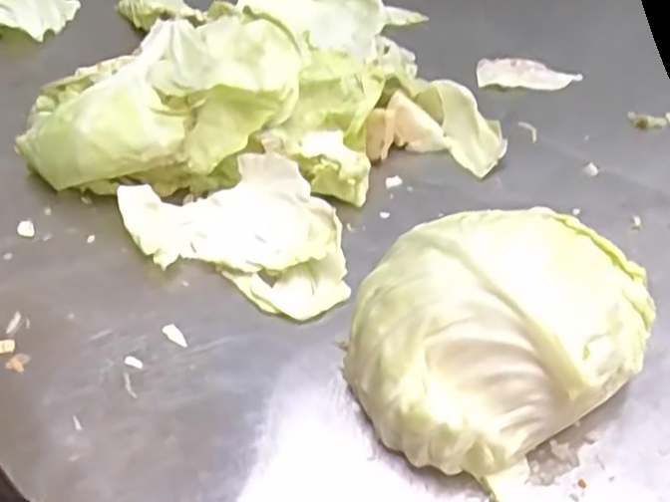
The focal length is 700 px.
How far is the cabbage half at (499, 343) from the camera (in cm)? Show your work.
Edges: (350, 331), (650, 331)
Actual span ≈ 12.7 cm
Span in pixels = 650 − 350 = 300 px
Distance from the camera = focal length × actual span / span in pixels = 700 × 12.7 / 300 = 29.6 cm
